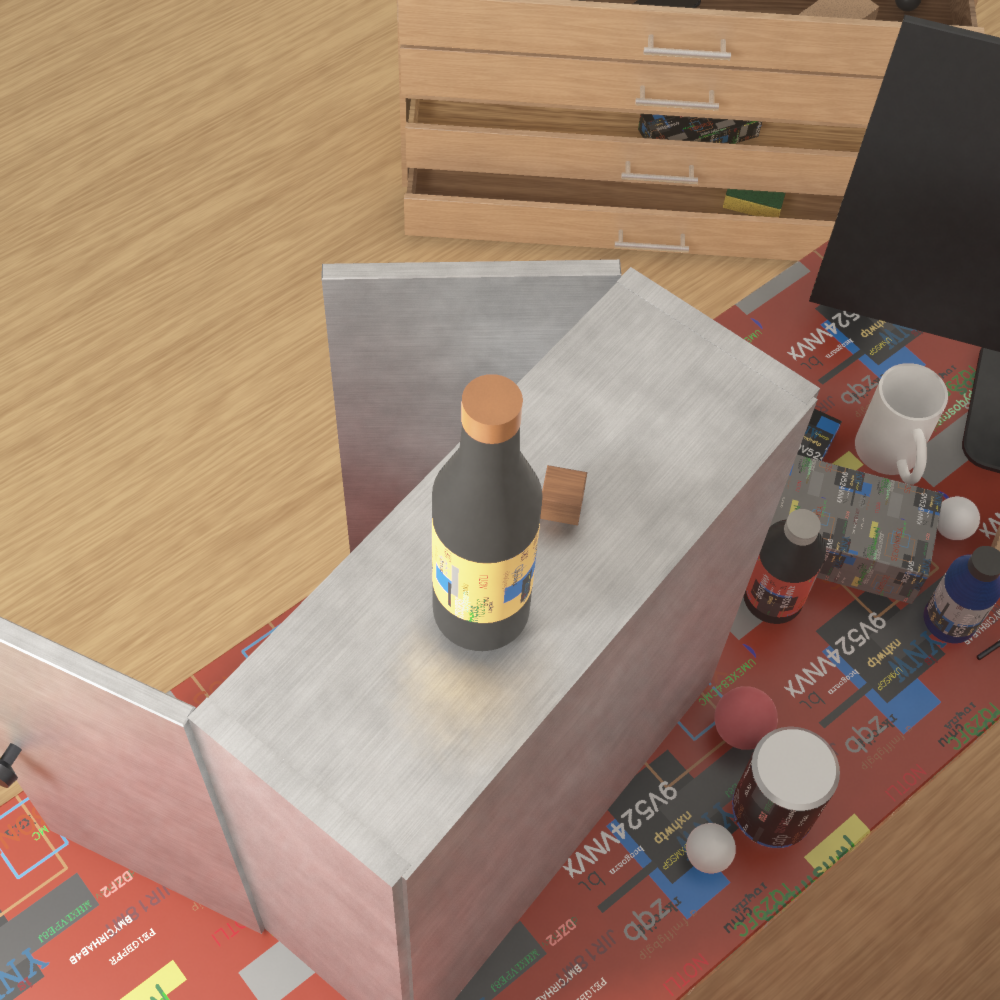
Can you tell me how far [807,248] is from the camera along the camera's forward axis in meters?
2.661

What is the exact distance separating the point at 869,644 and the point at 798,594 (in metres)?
0.101

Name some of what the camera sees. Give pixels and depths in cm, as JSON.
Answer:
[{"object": "ball", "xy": [745, 717], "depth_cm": 138.9}]

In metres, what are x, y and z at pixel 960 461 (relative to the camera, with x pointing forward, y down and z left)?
(1.596, -0.039, -0.469)

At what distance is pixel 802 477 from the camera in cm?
150.8

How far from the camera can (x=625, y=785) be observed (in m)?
1.402

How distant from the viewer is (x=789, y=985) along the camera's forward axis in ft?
6.852

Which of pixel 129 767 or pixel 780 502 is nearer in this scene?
pixel 129 767

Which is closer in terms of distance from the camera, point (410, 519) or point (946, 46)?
point (410, 519)

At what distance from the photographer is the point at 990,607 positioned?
1.434 m

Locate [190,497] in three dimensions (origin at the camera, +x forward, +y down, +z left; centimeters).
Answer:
(243.1, -0.4, 48.1)

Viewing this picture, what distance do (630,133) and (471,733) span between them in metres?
1.926

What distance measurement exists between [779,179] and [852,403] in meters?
1.066

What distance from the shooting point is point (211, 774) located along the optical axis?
3.283 ft

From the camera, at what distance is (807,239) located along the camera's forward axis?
2.641 m

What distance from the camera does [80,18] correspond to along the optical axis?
115.64 inches

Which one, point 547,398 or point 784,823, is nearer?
point 547,398

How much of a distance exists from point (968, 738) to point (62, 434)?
156.3cm
